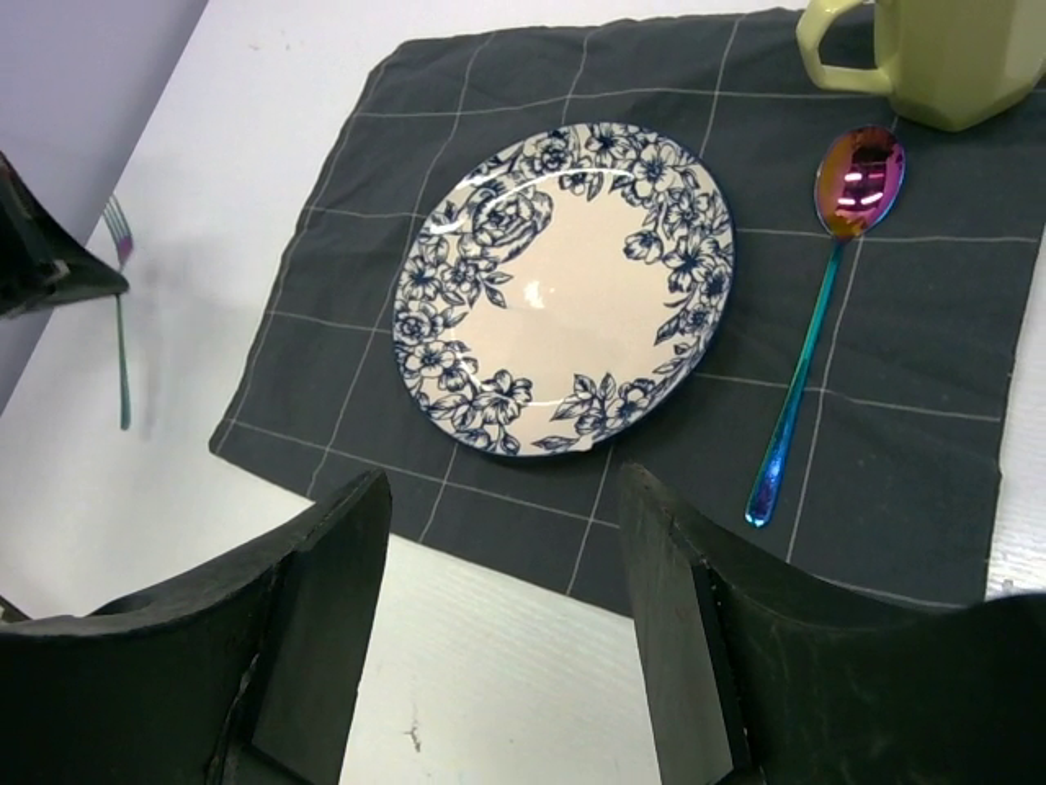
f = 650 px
depth at the fork: 66.0 centimeters
Distance (the plate at (564,282), the fork at (115,216)): 53.7 centimeters
range to the iridescent spoon at (862,167): 31.5 centimeters
width of the plate: 21.1 centimeters
